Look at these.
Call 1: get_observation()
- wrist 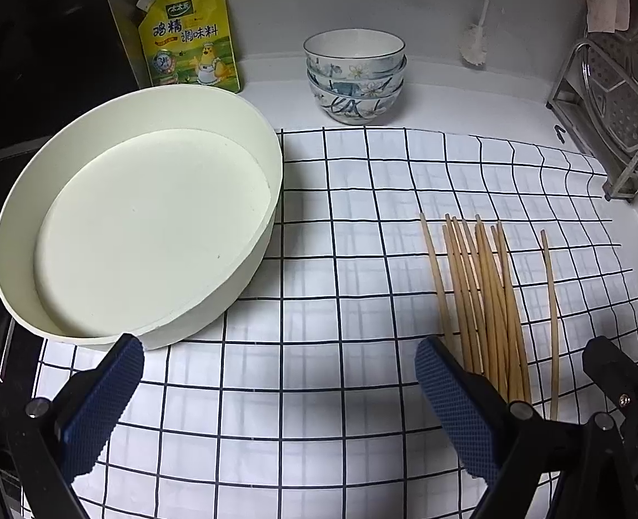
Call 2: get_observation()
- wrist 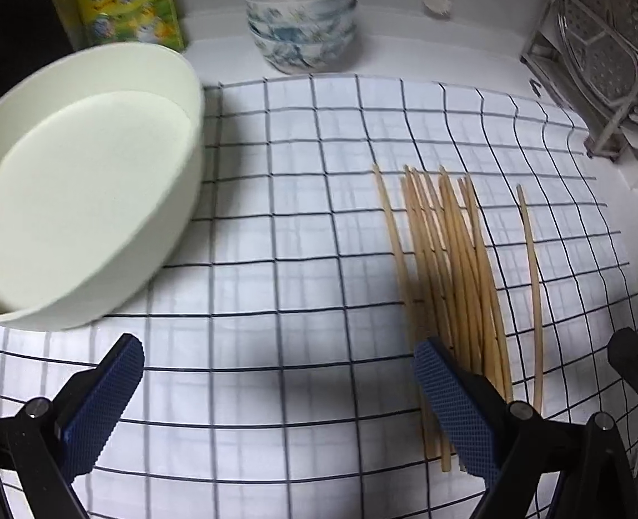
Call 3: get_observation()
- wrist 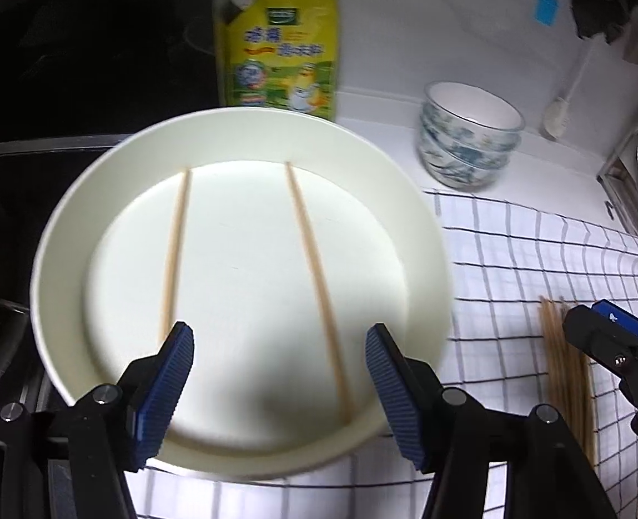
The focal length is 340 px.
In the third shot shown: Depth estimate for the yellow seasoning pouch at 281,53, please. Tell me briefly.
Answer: Estimated at 33.4 cm.
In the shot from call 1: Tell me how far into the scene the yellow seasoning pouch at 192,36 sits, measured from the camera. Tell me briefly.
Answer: Looks like 35.9 cm.
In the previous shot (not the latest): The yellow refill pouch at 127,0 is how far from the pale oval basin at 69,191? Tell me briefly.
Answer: Best guess: 26.8 cm.
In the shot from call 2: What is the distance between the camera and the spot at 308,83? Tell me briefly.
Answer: Approximately 31.1 cm.
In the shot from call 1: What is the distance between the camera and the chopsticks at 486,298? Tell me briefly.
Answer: Around 28.9 cm.
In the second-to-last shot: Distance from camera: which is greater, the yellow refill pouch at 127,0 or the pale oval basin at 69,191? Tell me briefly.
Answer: The yellow refill pouch, by depth.
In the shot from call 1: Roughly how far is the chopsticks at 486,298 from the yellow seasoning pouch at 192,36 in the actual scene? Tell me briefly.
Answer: Roughly 46.5 cm in a straight line.
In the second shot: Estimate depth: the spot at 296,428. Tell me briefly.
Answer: Depth: 20.1 cm.
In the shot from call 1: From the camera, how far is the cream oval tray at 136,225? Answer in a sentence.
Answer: That's 28.9 cm.
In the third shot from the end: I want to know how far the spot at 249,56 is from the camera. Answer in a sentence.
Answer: It's about 41.6 cm away.
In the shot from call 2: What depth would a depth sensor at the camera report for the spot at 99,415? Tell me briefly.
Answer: 7.0 cm.
